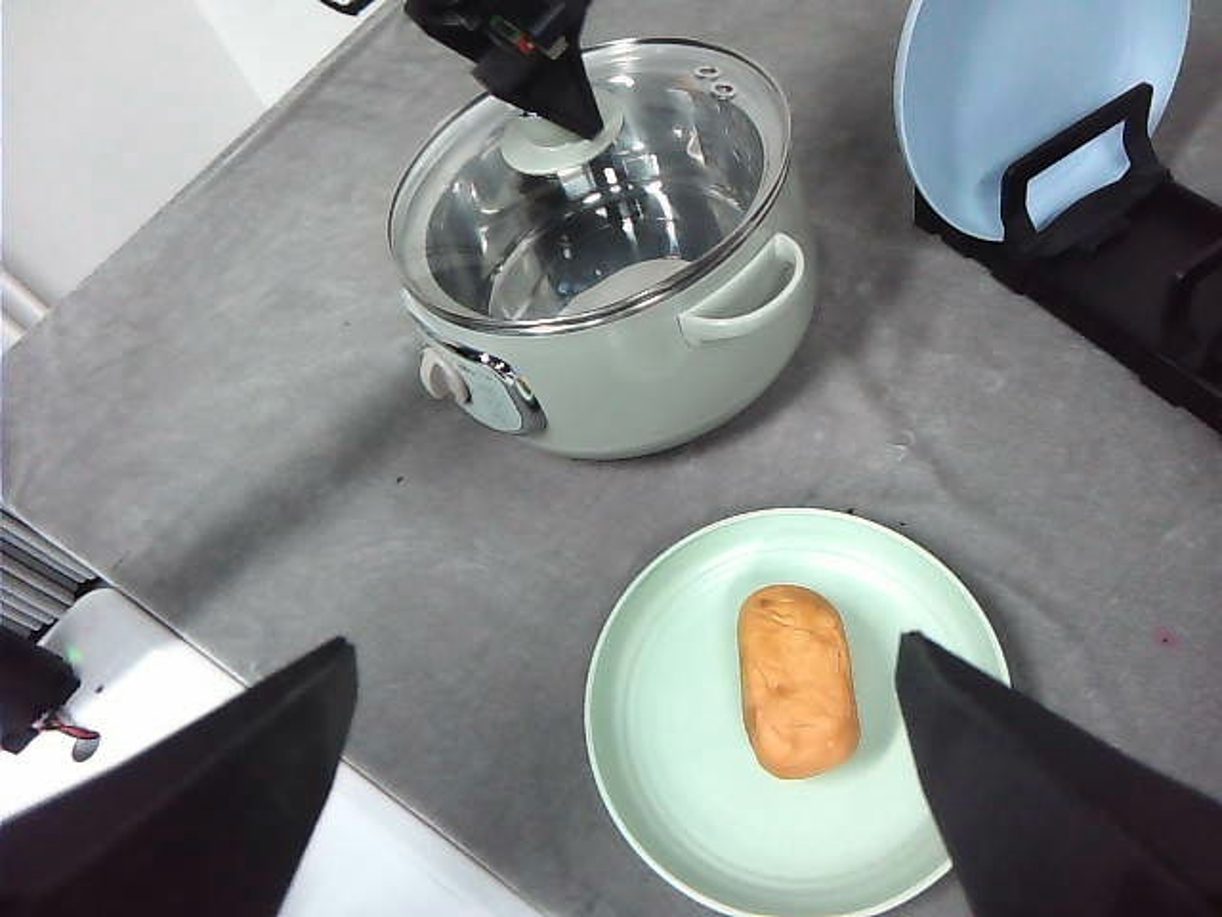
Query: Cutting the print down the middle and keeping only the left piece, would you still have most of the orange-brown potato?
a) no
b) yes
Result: a
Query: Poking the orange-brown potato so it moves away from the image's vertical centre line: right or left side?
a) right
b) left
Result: b
